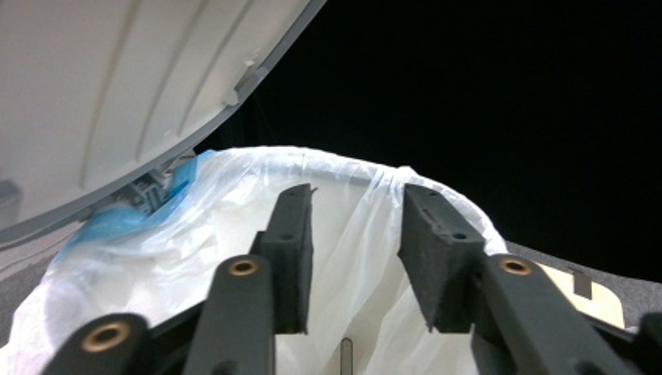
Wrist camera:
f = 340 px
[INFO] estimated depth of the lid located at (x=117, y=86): 12.8 centimeters.
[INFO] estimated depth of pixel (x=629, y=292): 117.6 centimeters.
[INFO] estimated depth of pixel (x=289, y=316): 7.7 centimeters.
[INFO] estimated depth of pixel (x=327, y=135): 67.3 centimeters.
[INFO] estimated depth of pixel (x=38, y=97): 10.0 centimeters.
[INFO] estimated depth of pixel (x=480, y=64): 49.2 centimeters.
